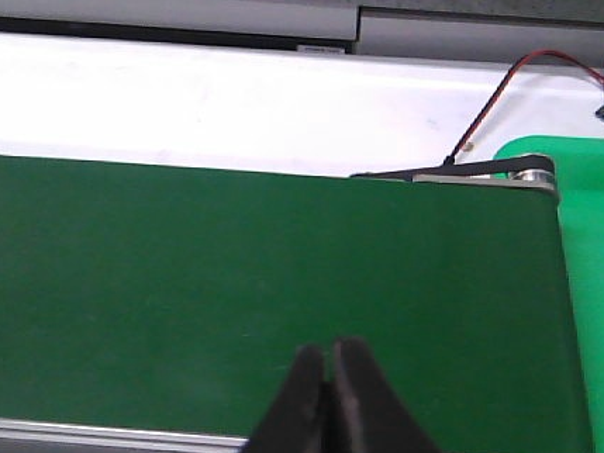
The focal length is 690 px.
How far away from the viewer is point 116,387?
31.0 centimetres

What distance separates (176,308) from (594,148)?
0.281 meters

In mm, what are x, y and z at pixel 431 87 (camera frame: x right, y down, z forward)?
(98, -104, 517)

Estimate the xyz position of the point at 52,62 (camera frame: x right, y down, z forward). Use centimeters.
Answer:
(-18.9, -12.5, 53.4)

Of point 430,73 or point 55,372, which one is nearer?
point 55,372

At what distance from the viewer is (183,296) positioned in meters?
0.336

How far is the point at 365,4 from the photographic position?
0.491 metres

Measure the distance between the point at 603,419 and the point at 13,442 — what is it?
0.933 feet

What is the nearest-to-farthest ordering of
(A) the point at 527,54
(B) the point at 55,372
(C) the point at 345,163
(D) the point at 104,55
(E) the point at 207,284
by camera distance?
(B) the point at 55,372, (E) the point at 207,284, (C) the point at 345,163, (A) the point at 527,54, (D) the point at 104,55

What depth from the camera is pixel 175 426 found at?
299 millimetres

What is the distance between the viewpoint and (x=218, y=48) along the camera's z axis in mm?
544

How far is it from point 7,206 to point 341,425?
324 millimetres

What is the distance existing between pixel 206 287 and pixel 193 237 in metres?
0.031

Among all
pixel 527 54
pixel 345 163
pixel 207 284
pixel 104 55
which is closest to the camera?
pixel 207 284

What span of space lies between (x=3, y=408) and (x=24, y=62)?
0.316 m

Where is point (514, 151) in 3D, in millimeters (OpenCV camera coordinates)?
(135, -48, 437)

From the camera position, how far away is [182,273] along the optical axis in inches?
13.53

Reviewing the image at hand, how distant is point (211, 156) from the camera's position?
47.6 centimetres

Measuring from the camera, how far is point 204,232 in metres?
0.358

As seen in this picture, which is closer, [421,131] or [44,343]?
[44,343]

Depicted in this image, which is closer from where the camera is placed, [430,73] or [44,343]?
[44,343]

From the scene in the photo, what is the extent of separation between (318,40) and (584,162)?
0.225 metres

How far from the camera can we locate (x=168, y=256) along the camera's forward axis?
1.148 feet
